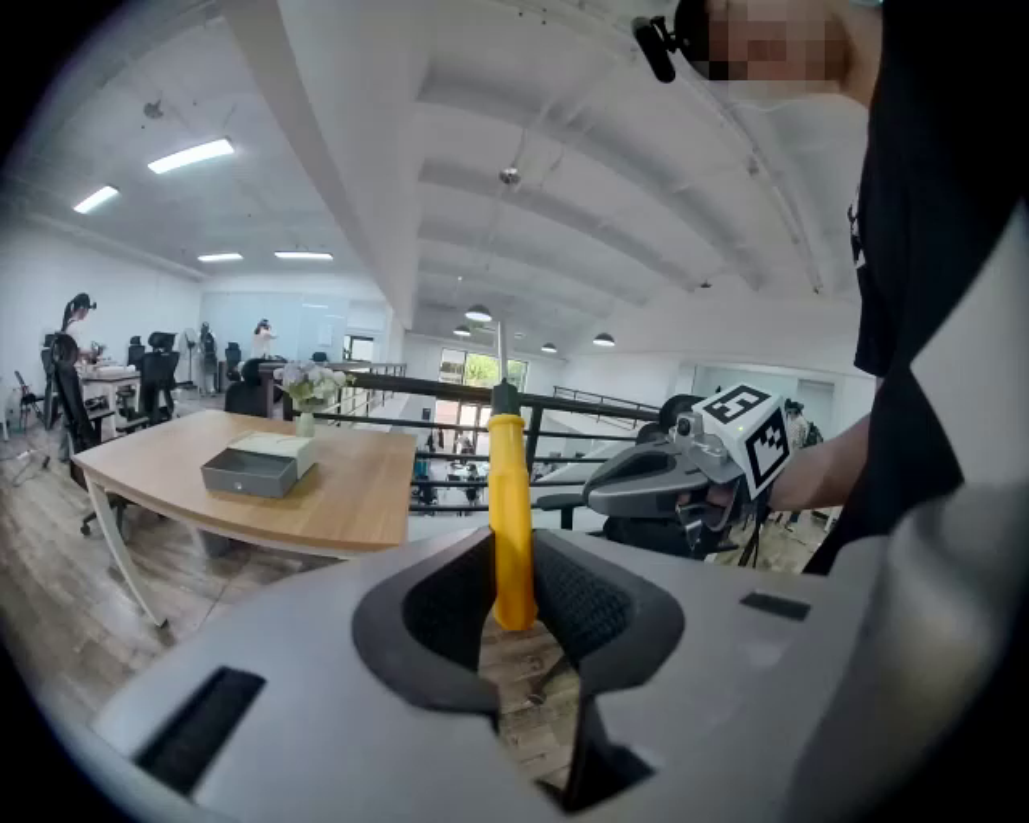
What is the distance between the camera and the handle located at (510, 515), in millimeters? Somewhere near 109 mm.
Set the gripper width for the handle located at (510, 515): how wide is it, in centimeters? 1.9 cm wide.
